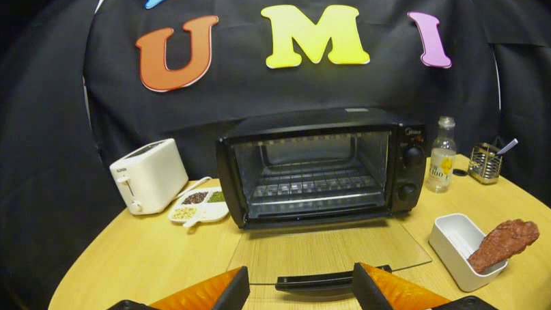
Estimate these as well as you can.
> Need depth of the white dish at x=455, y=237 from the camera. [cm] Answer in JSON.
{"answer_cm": 23.5}
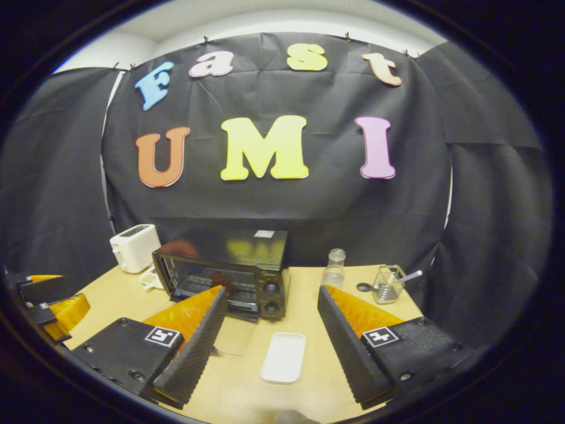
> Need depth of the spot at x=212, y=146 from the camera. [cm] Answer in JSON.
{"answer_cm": 71.7}
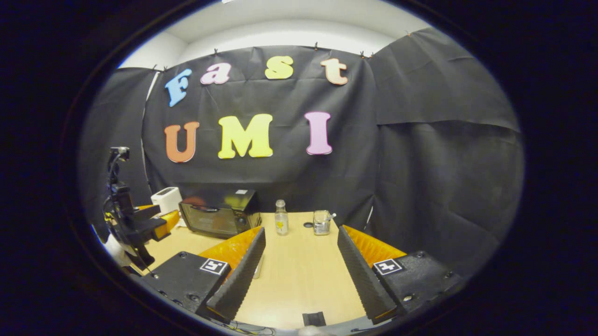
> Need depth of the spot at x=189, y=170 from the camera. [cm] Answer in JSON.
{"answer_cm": 84.8}
